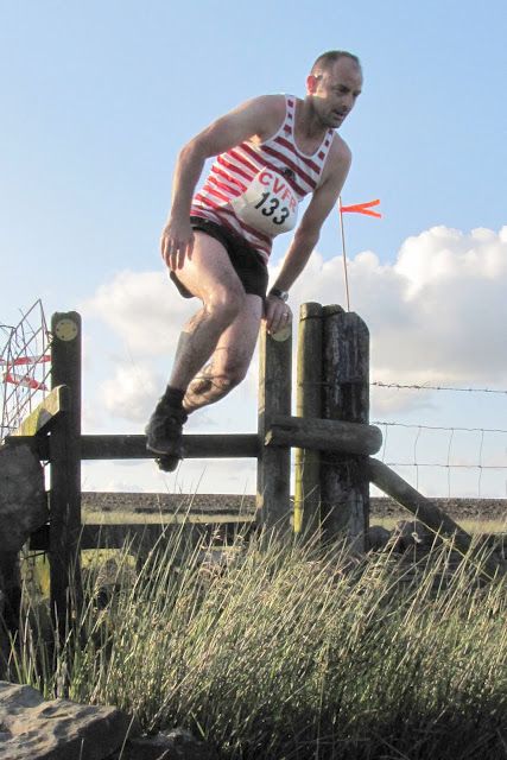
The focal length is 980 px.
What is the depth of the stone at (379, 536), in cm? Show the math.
Edge pixels: (375, 525), (375, 551)
Real size ≈ 20.3 cm
Apparent size = 551 − 525 = 26 px
Distance from the camera = focal length × real size ÷ apparent size = 980 × 20.3 ÷ 26 = 765.2 cm
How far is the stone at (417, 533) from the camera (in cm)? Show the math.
Edge pixels: (396, 534), (434, 534)
Real size ≈ 28.9 cm
Apparent size = 434 − 396 = 38 px
Distance from the camera = focal length × real size ÷ apparent size = 980 × 28.9 ÷ 38 = 745.3 cm
